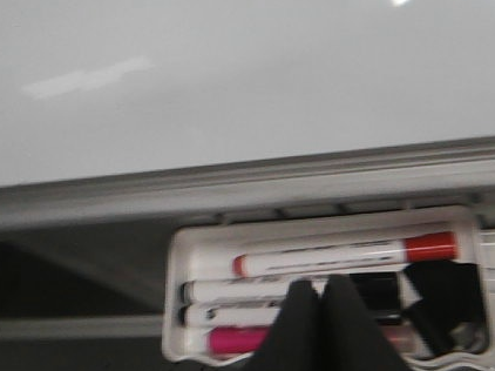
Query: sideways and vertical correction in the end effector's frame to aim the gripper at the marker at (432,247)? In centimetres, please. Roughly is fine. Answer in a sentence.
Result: Aligning the claw with the marker at (432,247) in the gripper's frame takes 7 cm right and 10 cm down.
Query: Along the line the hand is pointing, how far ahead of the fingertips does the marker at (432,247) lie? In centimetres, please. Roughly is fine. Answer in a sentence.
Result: The remaining forward travel before the fingers are even with the marker at (432,247) is 21 cm.
